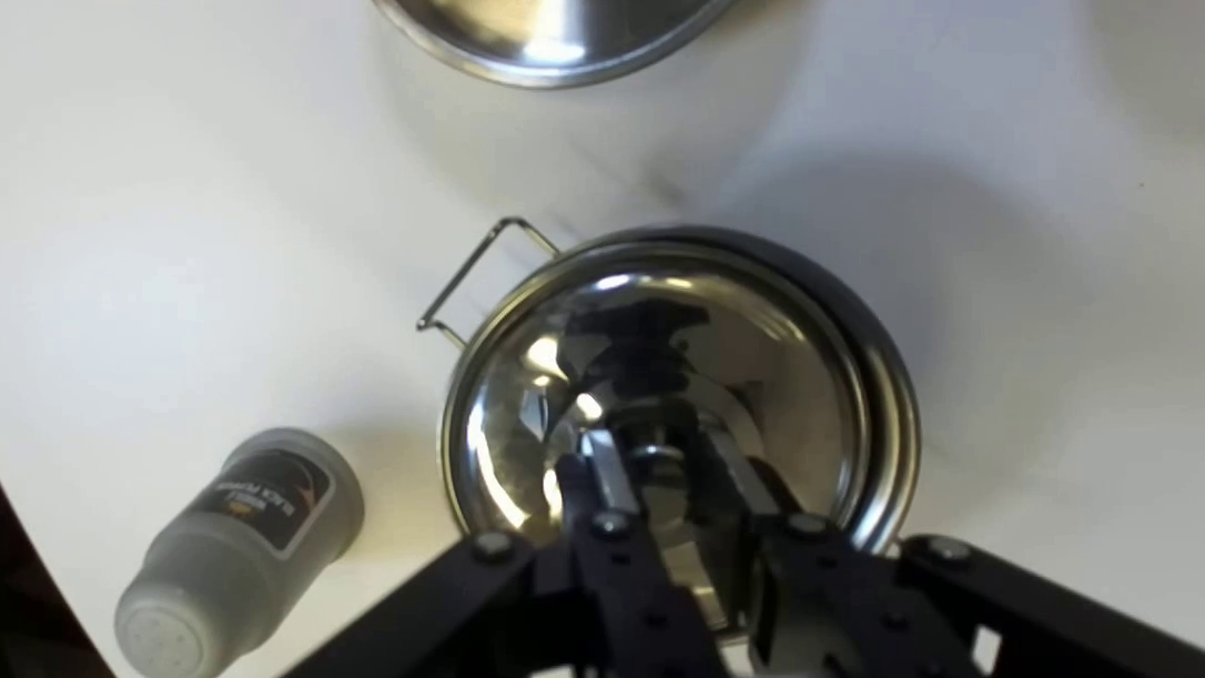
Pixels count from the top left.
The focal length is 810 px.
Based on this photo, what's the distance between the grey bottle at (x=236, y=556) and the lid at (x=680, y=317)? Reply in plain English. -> Straight-line distance, the grey bottle at (x=236, y=556) to the lid at (x=680, y=317): 4.7 inches.
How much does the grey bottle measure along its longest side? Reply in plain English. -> The length of the grey bottle is about 3.1 inches.
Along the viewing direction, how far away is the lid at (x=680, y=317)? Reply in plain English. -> Measured from the camera, the lid at (x=680, y=317) is 7.1 inches away.
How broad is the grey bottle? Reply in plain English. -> The estimated width of the grey bottle is 1.4 inches.
